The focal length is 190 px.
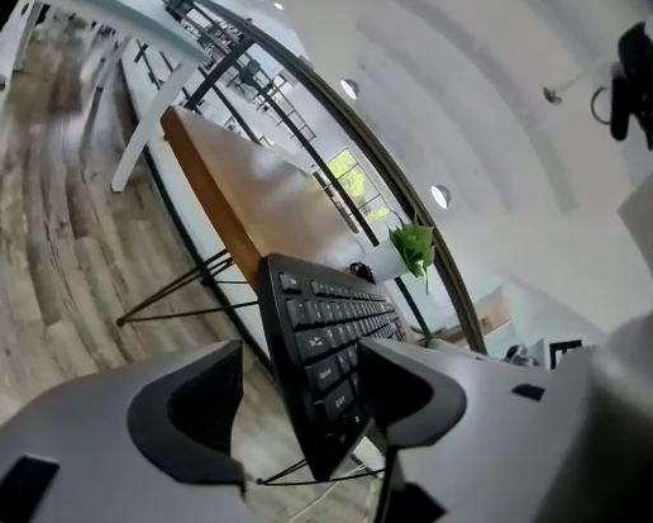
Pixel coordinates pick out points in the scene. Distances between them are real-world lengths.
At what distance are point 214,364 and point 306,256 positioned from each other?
16.9 centimetres

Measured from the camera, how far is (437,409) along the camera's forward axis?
38 mm

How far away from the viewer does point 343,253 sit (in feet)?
1.304

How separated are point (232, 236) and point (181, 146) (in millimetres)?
108

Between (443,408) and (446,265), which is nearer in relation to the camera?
(443,408)

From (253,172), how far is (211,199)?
0.104m

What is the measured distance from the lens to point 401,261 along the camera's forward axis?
44.9 centimetres

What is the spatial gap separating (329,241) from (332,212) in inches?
9.92

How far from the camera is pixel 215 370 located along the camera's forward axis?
0.207 ft

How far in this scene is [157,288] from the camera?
634 mm

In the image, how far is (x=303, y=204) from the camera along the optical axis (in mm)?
343

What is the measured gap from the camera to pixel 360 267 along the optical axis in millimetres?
388

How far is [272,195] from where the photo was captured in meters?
0.235

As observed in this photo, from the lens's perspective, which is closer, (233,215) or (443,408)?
(443,408)

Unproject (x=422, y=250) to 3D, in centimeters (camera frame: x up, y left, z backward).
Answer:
(2.7, -24.1, -46.3)

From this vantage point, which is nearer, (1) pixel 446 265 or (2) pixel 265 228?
(2) pixel 265 228

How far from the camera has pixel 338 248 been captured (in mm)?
388

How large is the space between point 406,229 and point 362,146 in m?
0.439

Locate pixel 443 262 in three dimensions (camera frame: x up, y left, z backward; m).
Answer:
(-0.009, -0.481, -0.736)

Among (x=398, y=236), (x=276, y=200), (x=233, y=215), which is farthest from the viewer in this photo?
(x=398, y=236)

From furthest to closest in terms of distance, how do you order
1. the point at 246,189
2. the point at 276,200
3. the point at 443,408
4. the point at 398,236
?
1. the point at 398,236
2. the point at 276,200
3. the point at 246,189
4. the point at 443,408

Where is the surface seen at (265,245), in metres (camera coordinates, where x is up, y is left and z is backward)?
(0.014, 0.052, -0.156)

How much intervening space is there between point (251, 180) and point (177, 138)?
0.305 ft
